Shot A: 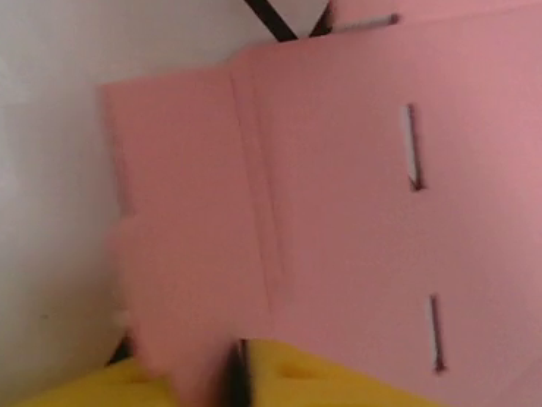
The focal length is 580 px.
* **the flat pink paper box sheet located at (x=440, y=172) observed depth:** 5 inches.
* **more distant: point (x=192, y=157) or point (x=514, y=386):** Point (x=514, y=386).
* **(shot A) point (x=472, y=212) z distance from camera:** 6 inches.
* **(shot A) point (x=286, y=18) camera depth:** 4 inches.
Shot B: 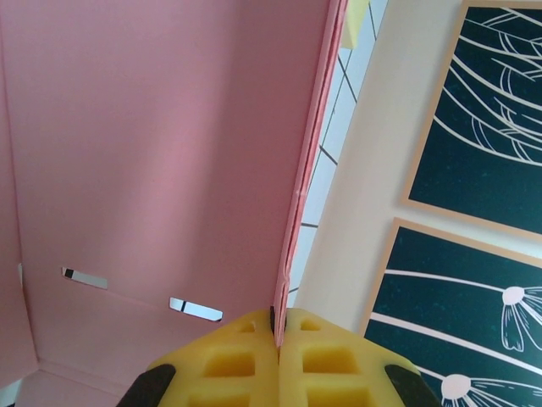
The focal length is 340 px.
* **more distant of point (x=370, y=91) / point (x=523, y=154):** Point (x=370, y=91).
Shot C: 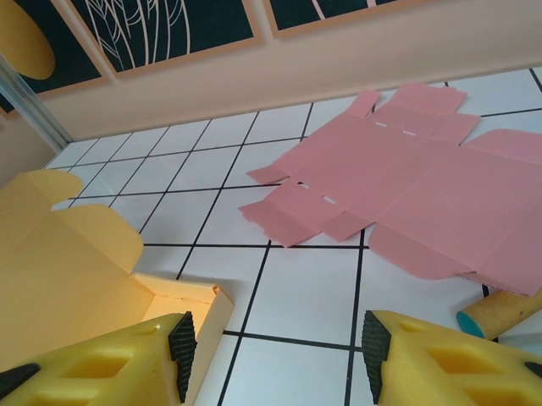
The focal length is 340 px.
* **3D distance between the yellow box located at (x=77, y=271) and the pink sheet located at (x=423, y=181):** 14 inches.
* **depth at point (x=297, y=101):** 24 inches.
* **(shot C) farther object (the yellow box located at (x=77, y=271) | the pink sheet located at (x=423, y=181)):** The pink sheet.
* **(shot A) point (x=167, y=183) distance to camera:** 3 inches.
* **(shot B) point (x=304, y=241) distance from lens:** 19 inches.
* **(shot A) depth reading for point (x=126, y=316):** 4 inches.
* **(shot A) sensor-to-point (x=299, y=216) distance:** 4 inches.
